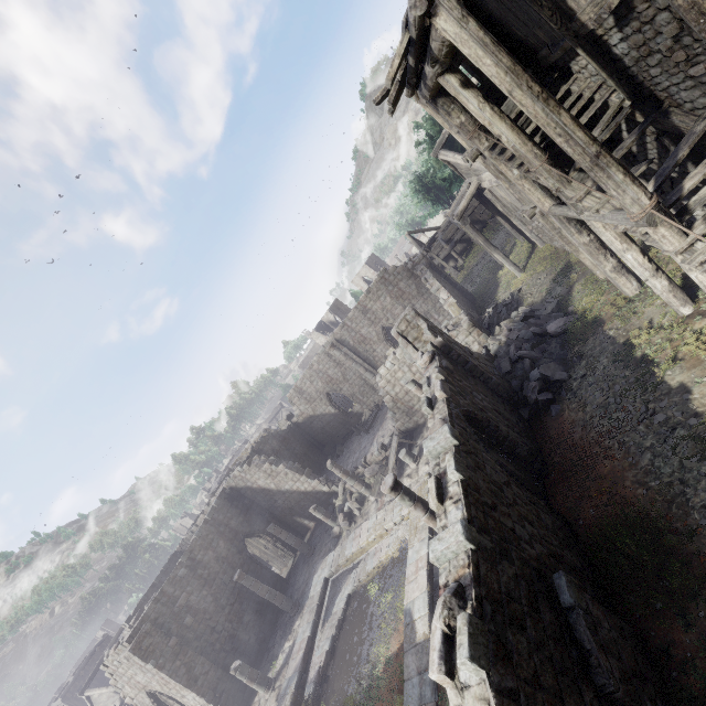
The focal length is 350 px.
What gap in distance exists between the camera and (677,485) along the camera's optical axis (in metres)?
7.05

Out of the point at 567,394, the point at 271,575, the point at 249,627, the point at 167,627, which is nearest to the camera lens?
the point at 567,394

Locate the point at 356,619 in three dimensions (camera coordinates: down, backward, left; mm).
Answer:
(11244, -14898, -163)

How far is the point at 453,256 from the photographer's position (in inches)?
1537

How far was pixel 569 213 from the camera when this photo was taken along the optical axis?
9273 millimetres

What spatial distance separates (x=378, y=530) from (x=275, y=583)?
36.4 ft

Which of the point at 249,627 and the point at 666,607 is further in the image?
the point at 249,627

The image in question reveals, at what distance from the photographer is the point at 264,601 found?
21781 millimetres

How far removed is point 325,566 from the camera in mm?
19156

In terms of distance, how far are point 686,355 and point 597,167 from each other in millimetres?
5580

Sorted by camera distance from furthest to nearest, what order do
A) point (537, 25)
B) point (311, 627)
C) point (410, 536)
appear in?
point (311, 627), point (410, 536), point (537, 25)

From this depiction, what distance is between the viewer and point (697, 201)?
643cm

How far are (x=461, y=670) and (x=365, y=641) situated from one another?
11.6 meters

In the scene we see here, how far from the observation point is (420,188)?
50.2m

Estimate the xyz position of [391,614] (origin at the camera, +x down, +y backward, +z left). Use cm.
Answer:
(969, -1305, -141)

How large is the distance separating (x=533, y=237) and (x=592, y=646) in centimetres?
2010

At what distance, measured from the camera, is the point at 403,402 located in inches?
800

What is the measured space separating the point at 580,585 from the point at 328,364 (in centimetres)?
2561

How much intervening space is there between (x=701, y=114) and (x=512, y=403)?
8840 millimetres

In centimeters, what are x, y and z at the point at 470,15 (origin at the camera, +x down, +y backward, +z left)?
(-553, -580, -193)

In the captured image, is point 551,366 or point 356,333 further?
point 356,333

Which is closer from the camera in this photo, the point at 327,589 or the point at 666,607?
the point at 666,607

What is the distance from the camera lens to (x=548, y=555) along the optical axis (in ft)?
22.0
